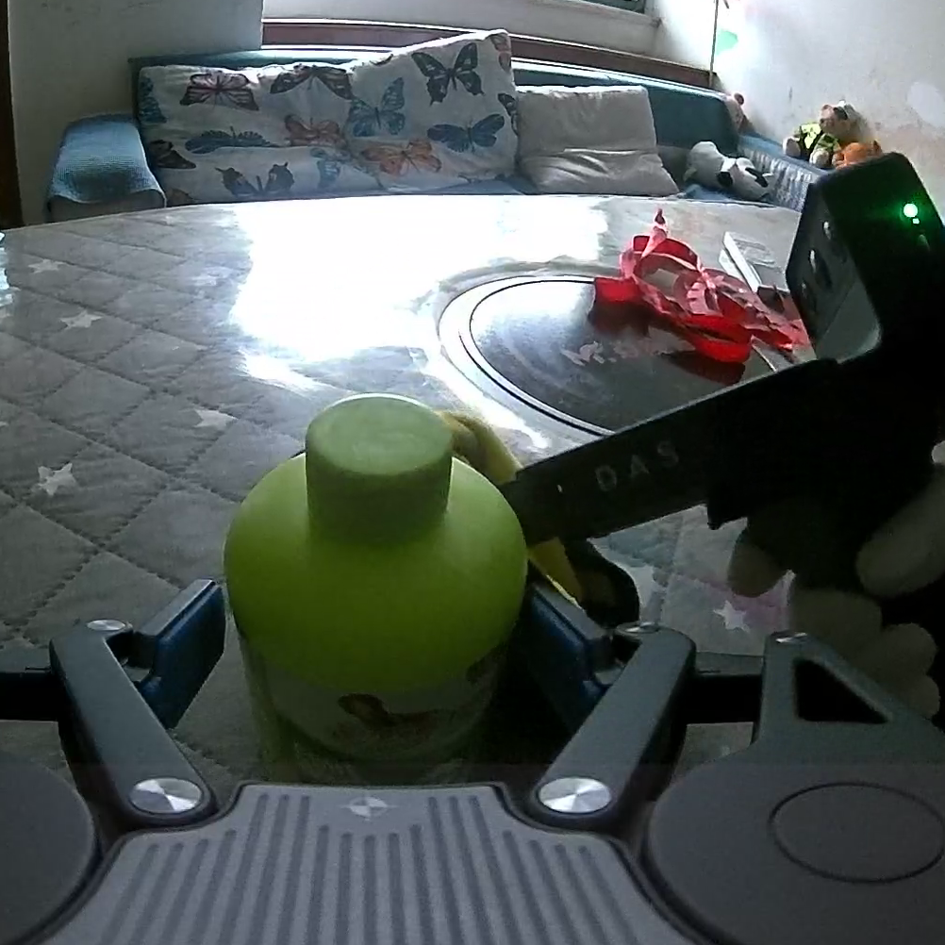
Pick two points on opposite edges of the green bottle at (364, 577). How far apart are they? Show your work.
Physical span ≈ 5.5 cm
Edge pixels: (224, 545), (518, 612)
Apparent span = sqrt((518 - 224)^2 + (612 - 545)^2) = 302 px
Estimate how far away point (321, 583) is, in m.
0.114
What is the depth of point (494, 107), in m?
1.965
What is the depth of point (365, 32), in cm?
216.8
